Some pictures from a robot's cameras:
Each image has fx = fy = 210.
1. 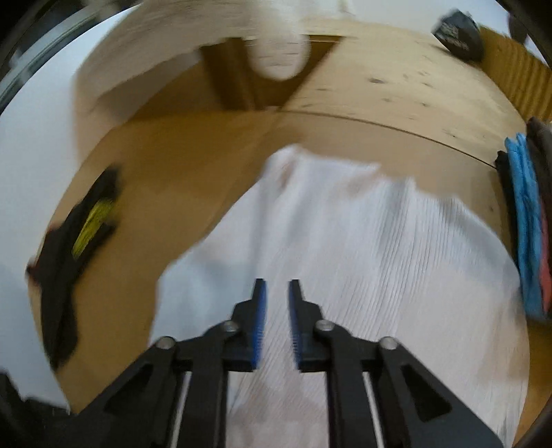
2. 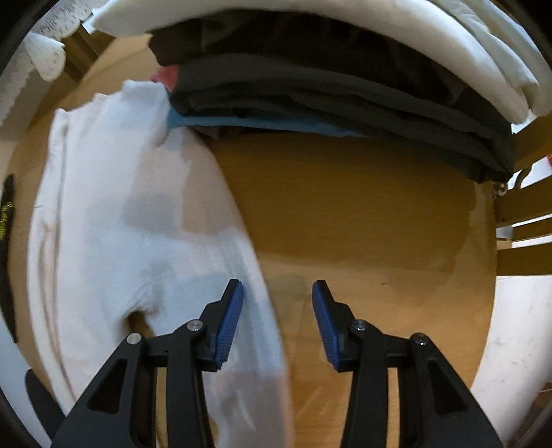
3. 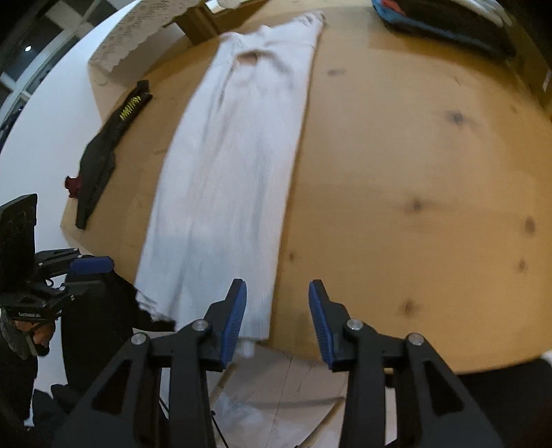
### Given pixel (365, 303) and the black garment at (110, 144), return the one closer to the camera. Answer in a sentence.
Of pixel (365, 303) and the black garment at (110, 144), the shallower in depth is pixel (365, 303).

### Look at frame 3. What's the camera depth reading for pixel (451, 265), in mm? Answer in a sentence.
The depth at pixel (451, 265) is 122 mm.

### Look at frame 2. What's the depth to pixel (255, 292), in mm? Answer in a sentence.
The distance from the camera to pixel (255, 292) is 124 mm.

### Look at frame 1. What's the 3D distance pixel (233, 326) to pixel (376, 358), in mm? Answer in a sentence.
The 3D distance between pixel (233, 326) and pixel (376, 358) comes to 59 mm.

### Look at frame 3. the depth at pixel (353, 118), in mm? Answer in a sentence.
The z-distance from the camera to pixel (353, 118) is 186 mm.

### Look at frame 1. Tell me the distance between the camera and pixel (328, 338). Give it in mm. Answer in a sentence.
Seen from the camera, pixel (328, 338) lies at a depth of 72 mm.

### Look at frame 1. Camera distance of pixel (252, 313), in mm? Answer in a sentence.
The distance between the lens and pixel (252, 313) is 91 mm.

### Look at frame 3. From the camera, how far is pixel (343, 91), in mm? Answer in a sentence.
From the lens, pixel (343, 91) is about 200 mm away.

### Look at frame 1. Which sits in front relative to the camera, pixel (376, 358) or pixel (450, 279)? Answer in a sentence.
Between pixel (376, 358) and pixel (450, 279), the one more in the foreground is pixel (376, 358).

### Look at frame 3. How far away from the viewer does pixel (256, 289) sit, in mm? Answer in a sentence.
The distance from the camera to pixel (256, 289) is 173 mm.

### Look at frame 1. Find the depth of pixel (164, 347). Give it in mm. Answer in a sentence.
The photo places pixel (164, 347) at a depth of 66 mm.

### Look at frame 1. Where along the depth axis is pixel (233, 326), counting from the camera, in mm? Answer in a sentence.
From the lens, pixel (233, 326) is about 80 mm away.

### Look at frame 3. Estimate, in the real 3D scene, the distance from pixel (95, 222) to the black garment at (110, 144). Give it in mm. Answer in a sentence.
The black garment at (110, 144) lies at a distance from pixel (95, 222) of about 213 mm.

